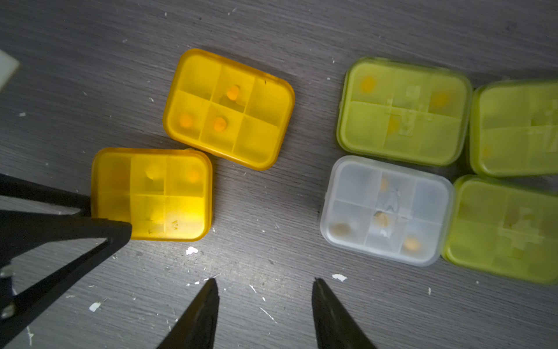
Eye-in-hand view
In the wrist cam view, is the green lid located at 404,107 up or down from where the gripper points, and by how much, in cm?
Up 6.5 cm
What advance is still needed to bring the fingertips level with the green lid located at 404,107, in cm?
9.1 cm
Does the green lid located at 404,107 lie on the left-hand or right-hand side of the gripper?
Right
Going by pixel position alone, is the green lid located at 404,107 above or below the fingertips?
Above
